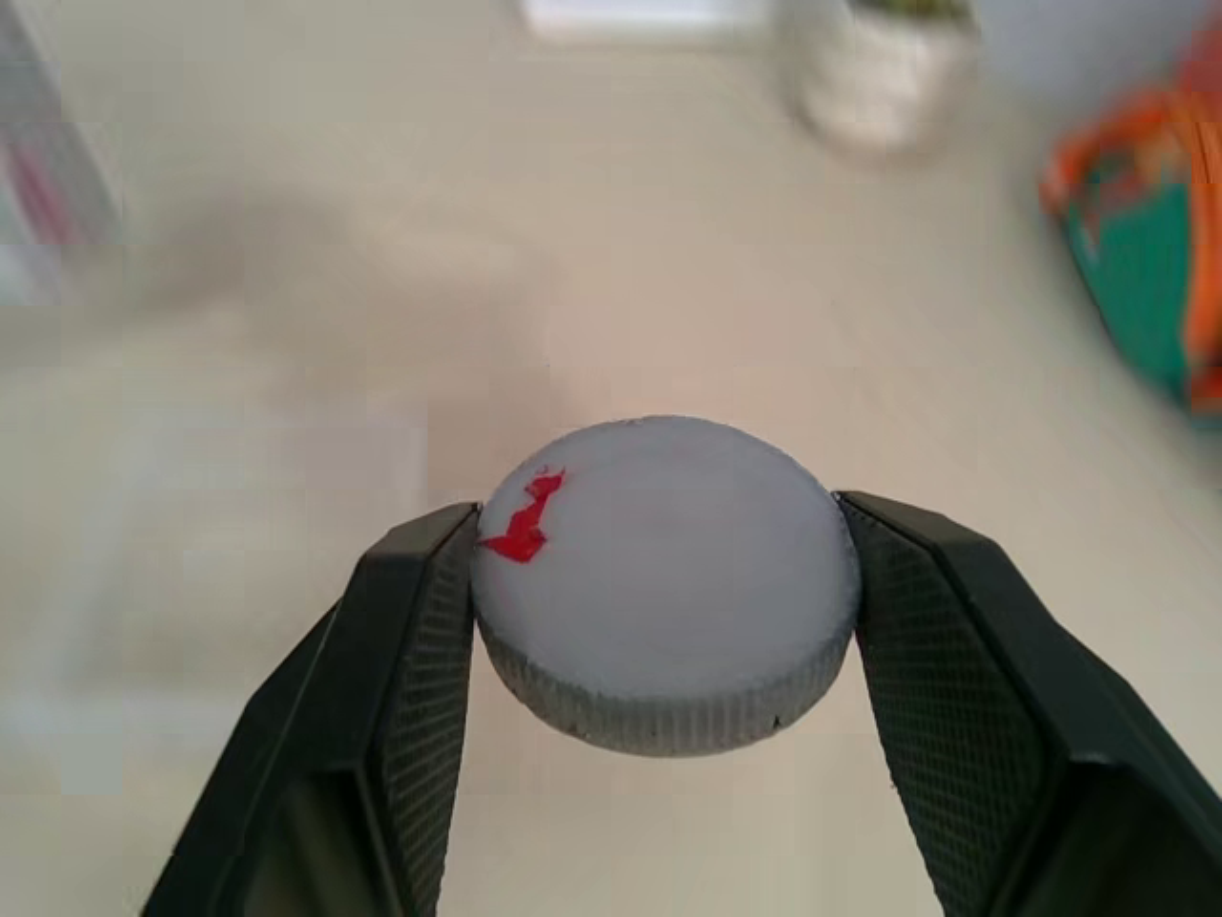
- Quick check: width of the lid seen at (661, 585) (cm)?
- 4.6 cm or so.
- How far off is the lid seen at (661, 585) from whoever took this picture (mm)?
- The camera is 87 mm from the lid seen at (661, 585).
